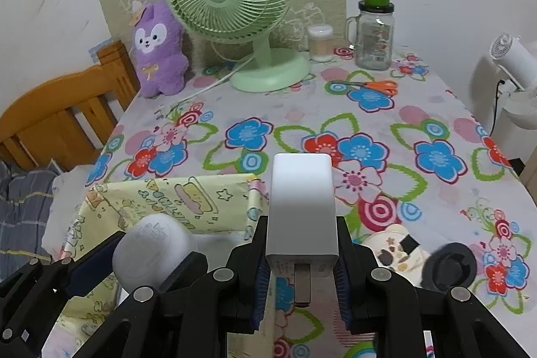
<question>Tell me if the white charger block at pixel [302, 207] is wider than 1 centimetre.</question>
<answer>yes</answer>
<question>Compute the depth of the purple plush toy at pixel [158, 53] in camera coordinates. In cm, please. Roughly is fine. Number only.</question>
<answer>47</answer>
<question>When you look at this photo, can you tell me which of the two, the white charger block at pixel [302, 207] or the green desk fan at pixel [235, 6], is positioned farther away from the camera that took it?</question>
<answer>green desk fan</answer>
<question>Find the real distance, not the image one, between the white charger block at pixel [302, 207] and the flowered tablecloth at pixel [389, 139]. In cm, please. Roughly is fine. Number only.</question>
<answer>30</answer>
